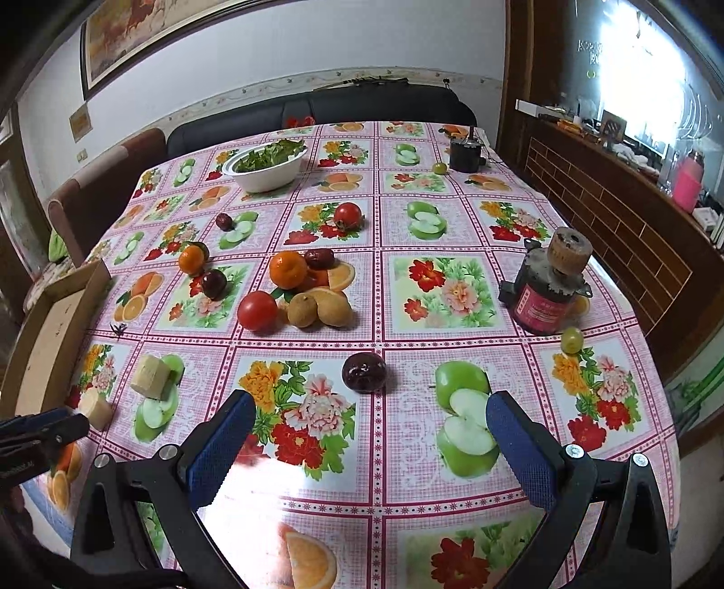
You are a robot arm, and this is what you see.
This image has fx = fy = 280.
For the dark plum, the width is 2.9 cm.
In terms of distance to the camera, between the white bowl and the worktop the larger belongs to the white bowl.
